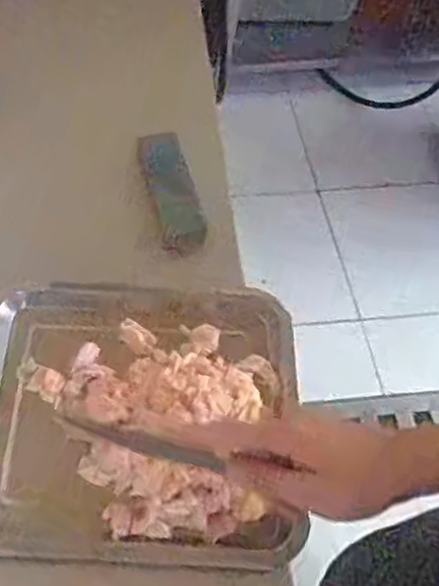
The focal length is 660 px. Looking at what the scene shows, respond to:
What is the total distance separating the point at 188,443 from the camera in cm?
51.0

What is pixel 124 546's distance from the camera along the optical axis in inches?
22.45

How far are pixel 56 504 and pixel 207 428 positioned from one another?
0.174 meters

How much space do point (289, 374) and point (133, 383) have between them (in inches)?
5.90

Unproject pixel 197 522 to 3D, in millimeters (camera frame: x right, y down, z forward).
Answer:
(-20, 189, 579)

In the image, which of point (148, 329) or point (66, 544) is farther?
point (148, 329)

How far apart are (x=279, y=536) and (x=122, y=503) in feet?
0.435

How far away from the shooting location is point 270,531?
0.570 metres

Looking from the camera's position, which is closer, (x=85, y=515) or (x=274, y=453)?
(x=274, y=453)

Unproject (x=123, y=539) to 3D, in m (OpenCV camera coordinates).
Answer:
(-0.081, 0.202, 0.570)

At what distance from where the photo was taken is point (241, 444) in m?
0.501

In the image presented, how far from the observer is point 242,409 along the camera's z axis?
1.942 feet

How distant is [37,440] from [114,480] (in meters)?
0.082

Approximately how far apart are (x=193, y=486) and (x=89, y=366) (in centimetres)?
15.0

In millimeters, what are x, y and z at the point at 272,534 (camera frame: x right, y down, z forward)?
(41, 193, 569)

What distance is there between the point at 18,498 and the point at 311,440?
26.6 centimetres

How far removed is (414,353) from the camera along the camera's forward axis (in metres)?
1.580

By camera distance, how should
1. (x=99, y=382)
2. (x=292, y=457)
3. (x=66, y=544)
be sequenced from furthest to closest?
(x=99, y=382)
(x=66, y=544)
(x=292, y=457)

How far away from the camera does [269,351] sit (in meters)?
0.666

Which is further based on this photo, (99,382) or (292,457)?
(99,382)

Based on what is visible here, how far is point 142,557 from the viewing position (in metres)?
0.571

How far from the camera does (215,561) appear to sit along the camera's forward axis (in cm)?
57.2

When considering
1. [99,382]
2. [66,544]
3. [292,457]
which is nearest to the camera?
[292,457]
